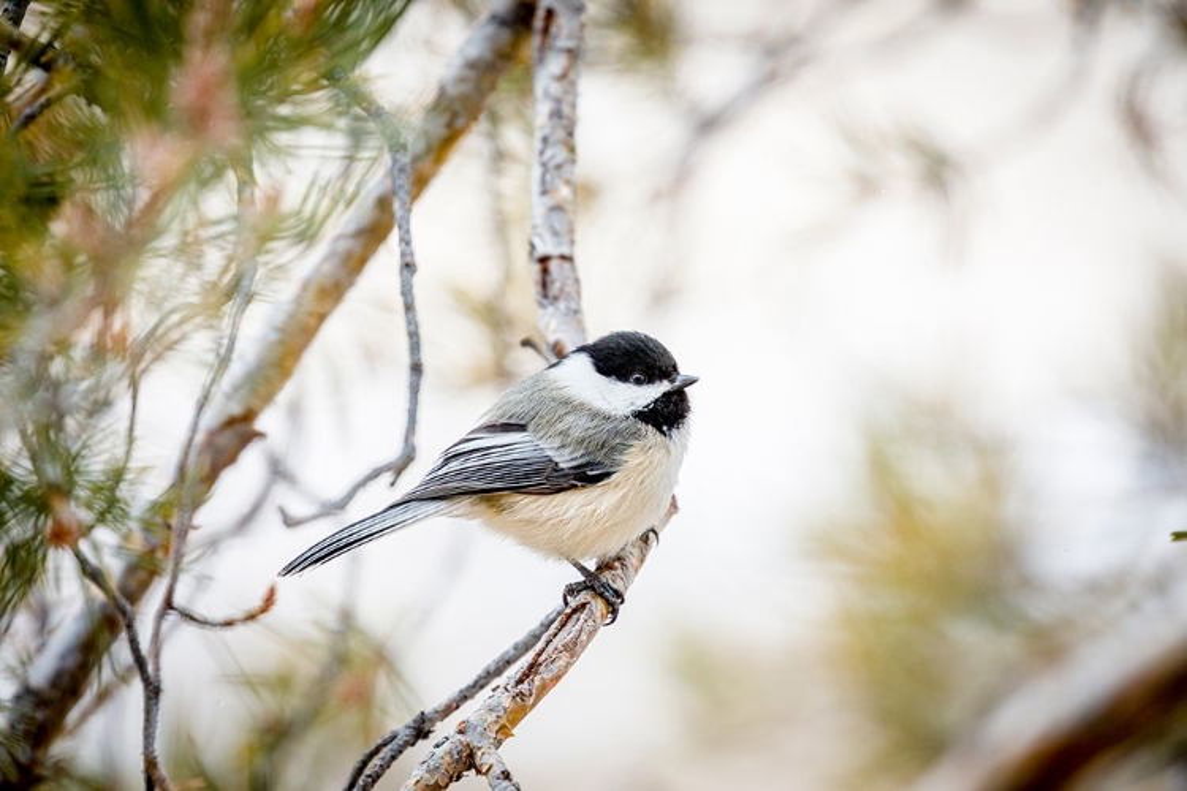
Compute the real length of the bird @ (556, 461). Use cm.
approximately 12.0 cm

Not the length, the width: how wide is the bird @ (556, 461)? Use cm.
approximately 6.6 cm

